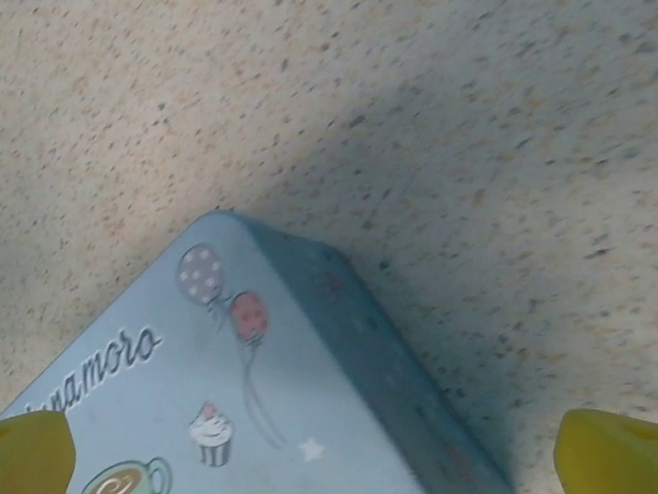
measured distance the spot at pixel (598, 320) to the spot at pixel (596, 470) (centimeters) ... 9
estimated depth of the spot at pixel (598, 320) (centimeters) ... 16
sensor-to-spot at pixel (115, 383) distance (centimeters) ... 14
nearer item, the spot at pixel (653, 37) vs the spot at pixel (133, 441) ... spot at pixel (133, 441)
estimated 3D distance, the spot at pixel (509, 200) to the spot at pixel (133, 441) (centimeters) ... 15
